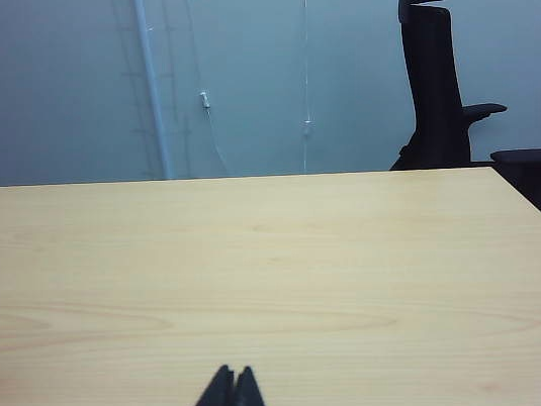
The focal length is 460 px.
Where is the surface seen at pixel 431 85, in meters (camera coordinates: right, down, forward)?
(0.426, -0.312, 1.217)

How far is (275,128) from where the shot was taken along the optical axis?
1859 mm

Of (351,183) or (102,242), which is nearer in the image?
(102,242)

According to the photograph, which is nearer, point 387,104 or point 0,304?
point 0,304

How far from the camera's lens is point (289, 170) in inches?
75.56

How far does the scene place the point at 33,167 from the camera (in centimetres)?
200.1

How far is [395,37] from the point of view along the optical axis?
1.696 meters

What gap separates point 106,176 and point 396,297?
1797 mm

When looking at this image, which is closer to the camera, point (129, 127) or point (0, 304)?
point (0, 304)

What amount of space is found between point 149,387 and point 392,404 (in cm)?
17.4

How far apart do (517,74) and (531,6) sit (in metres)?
0.230

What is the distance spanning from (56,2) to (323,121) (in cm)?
108.7

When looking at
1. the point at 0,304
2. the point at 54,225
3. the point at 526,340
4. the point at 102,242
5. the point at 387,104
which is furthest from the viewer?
the point at 387,104

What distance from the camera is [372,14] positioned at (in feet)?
5.498

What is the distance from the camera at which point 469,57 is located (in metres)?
1.670

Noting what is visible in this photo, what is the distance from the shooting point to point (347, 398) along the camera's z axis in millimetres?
314

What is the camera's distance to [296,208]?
615 mm

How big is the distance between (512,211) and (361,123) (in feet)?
4.280

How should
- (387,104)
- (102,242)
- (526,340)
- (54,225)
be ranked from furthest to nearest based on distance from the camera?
(387,104) > (54,225) > (102,242) > (526,340)

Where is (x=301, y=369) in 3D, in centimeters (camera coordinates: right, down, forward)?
(2.3, 12.4, 34.3)

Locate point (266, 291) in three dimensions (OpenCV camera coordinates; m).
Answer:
(-0.004, 0.085, 0.440)

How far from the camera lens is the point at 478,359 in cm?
33.8

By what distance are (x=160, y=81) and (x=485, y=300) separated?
1652 millimetres
